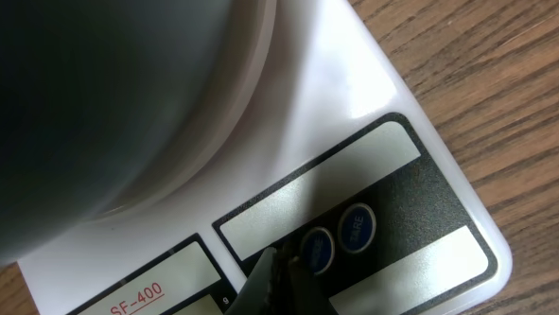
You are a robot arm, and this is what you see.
The distance from the camera to pixel (399, 29) comes out to 11 cm.
From the viewpoint of this photo, pixel (242, 146) is 10 cm away.
Along the camera's viewing axis, the white scale at (362, 108) is 9 cm out.
From pixel (547, 174) to the white scale at (362, 108) it is 7 cm.
